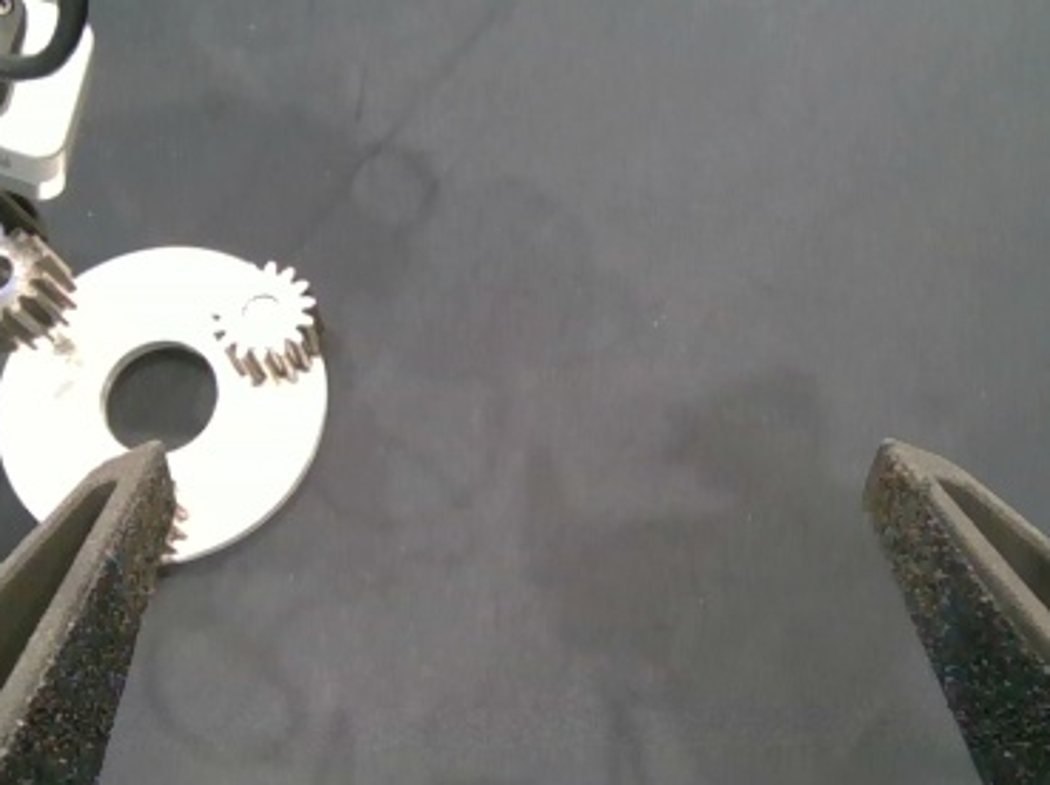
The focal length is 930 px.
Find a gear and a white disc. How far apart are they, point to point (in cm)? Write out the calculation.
Gear: at (266, 331), depth ≈ 37.0 cm
White disc: at (152, 294), depth ≈ 39.6 cm
Offset across the image ≈ 5.8 cm
Depth offset = 39.6 − 37.0 = 2.6 cm
Total distance = √(offset across the image² + depth offset²) = √(5.8² + 2.6²) = 6.4 cm
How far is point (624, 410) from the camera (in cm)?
37.7
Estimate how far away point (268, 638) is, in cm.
36.2
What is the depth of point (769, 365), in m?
0.378
